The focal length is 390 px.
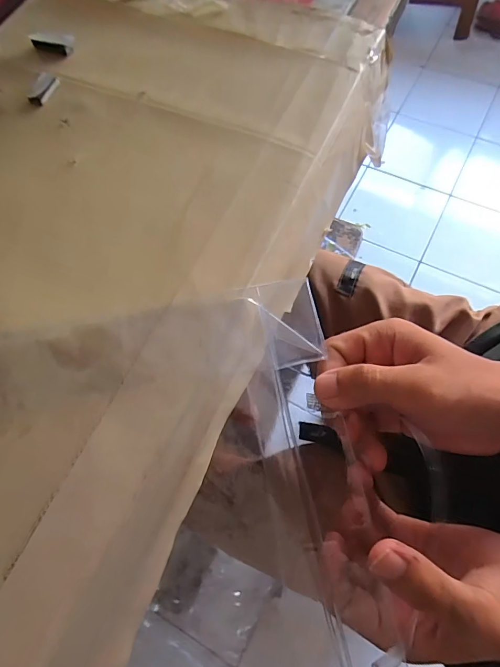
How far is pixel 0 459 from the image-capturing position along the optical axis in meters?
0.210

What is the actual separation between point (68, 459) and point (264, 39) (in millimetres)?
354

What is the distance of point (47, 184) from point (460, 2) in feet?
8.067

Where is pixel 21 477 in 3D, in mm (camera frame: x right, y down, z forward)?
(-121, 76, 205)

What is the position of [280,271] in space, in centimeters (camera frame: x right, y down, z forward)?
(2.1, -4.3, 26.6)

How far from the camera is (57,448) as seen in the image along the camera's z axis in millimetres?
208

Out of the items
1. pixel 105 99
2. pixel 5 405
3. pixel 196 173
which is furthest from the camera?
pixel 105 99

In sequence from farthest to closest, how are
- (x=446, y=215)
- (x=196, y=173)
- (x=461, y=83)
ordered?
(x=461, y=83)
(x=446, y=215)
(x=196, y=173)

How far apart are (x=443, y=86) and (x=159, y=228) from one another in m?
2.124

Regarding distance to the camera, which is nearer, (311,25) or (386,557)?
(386,557)

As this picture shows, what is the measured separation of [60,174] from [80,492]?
0.222 m

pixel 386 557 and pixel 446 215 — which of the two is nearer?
pixel 386 557

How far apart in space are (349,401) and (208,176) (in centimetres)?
18.0

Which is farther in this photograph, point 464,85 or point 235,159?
point 464,85

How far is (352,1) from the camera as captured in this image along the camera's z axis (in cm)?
34.8

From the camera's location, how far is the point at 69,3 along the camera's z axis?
14.13 inches

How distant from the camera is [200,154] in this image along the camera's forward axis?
281mm

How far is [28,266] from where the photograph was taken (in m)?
0.252

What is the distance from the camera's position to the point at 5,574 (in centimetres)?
18.7

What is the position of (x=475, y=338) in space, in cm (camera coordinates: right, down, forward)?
(23.7, 0.5, 40.8)

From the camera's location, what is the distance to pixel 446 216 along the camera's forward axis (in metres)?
1.450

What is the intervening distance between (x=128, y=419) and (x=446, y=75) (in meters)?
2.275

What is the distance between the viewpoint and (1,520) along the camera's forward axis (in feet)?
0.649
